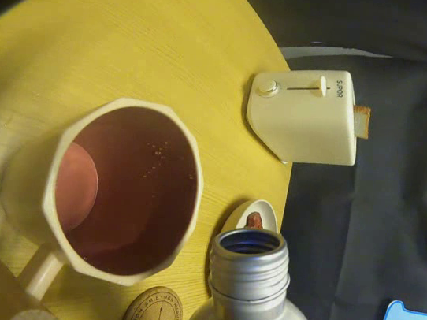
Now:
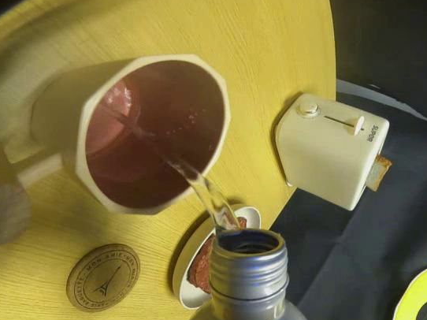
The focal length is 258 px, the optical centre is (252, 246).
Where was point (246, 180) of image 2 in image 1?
[242, 176]
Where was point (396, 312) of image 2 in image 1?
out of view
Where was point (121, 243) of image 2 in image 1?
[154, 287]
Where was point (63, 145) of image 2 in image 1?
[50, 244]
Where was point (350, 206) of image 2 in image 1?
[351, 161]
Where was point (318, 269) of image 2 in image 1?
[346, 228]
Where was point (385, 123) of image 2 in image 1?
[346, 74]
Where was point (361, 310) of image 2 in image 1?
[406, 256]
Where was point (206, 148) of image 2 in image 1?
[187, 179]
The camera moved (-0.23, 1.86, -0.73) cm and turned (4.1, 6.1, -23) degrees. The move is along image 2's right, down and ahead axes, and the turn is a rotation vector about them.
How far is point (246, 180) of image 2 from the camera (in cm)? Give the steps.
Match in image 1: (242, 176)
Lens distortion: too large to triangulate
Estimated depth ≈ 42.2 cm
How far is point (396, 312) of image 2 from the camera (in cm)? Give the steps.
Match in image 1: out of view, so can't triangulate
Estimated depth ≈ 60.7 cm
